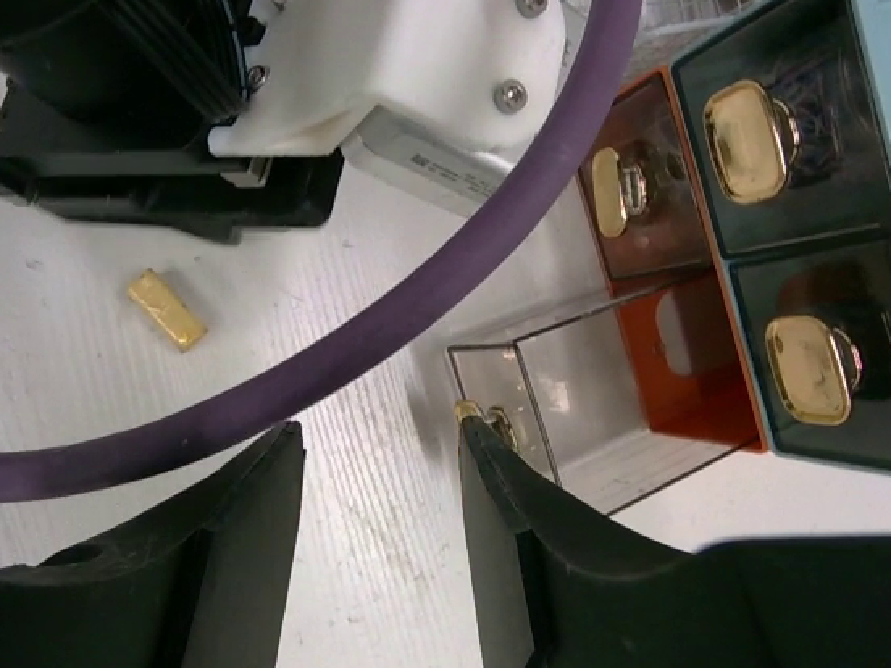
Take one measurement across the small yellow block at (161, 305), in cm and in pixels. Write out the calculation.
Real size ≈ 3.2 cm
Opposite edges: (136, 279), (197, 341)
Size in the image = √((197 − 136)² + (341 − 279)²) = 87 px
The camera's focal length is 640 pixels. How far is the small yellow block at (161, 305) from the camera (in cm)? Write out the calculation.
Distance = focal length × real size / size in the image = 640 × 3.2 / 87 = 23.5 cm
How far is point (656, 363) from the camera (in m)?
0.325
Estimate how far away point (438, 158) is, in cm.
12.4
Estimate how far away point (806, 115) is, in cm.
20.0
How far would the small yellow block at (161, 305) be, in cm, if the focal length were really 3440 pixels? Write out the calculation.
Distance = focal length × real size / size in the image = 3440 × 3.2 / 87 = 126.5 cm
